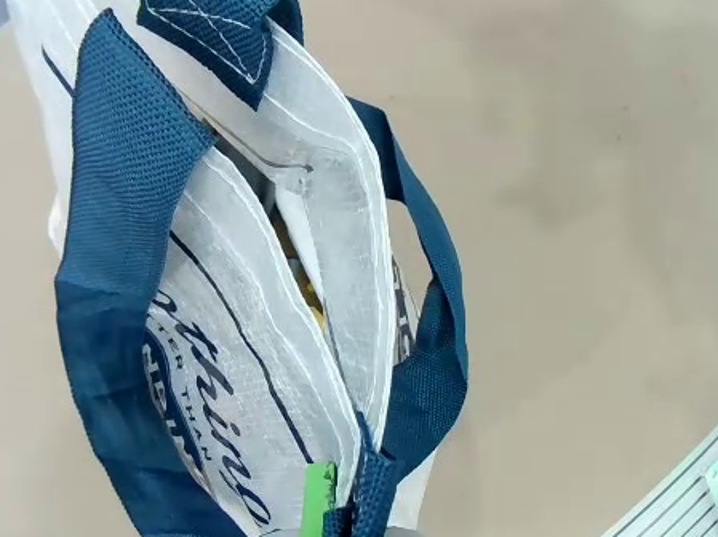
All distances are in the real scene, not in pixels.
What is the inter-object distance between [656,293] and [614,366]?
67 millimetres

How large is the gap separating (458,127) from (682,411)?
0.962 feet

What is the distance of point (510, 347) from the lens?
397 mm

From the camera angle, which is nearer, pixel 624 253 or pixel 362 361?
pixel 362 361

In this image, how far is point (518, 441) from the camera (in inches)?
15.81

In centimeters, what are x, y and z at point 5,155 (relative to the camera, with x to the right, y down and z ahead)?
(-24.4, -8.3, 34.5)

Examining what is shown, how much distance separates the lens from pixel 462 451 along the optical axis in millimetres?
396

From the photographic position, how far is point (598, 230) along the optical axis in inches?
15.78

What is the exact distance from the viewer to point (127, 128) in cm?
11.2

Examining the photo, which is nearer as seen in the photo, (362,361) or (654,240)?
(362,361)

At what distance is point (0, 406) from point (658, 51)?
56.9 cm

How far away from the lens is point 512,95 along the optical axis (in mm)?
389

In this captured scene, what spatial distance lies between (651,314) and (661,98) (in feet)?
0.568

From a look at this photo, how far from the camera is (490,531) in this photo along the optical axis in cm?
40.2

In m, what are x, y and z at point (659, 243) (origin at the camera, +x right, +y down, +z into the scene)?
(0.232, -0.023, 0.407)

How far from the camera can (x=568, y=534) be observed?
41.1 centimetres

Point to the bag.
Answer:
[239,377]
